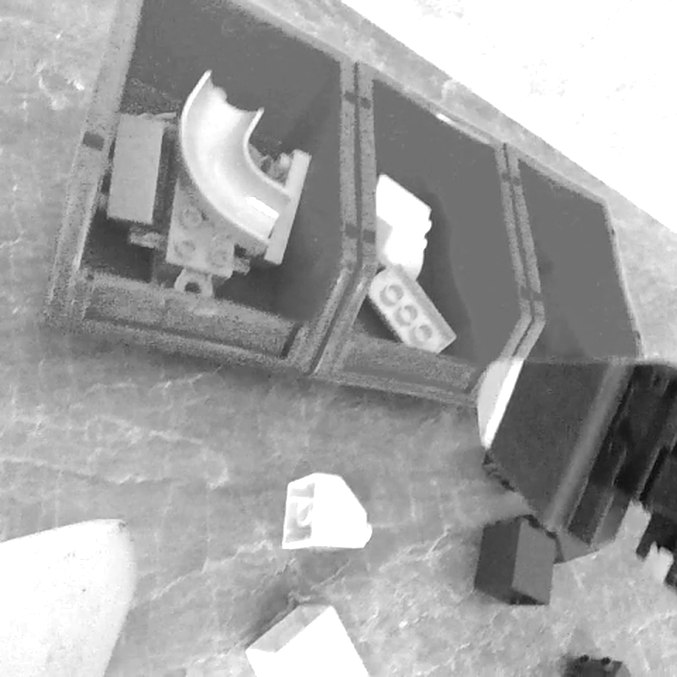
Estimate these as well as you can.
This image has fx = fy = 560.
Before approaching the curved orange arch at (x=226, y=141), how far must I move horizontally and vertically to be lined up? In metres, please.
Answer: 0.086 m to the left, then 0.042 m up
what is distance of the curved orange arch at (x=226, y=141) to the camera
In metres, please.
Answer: 0.268 m
